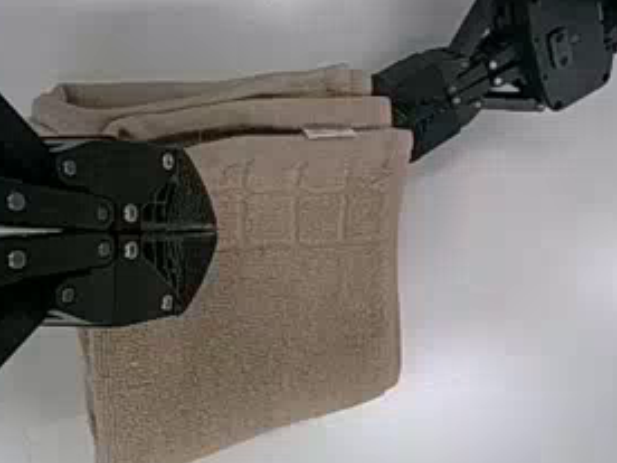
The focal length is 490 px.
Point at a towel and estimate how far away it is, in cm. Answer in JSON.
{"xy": [278, 352], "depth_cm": 27.4}
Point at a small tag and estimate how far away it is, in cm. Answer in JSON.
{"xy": [316, 135], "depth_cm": 25.2}
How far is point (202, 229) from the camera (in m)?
0.19
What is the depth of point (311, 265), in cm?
27.6
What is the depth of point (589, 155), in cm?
44.6
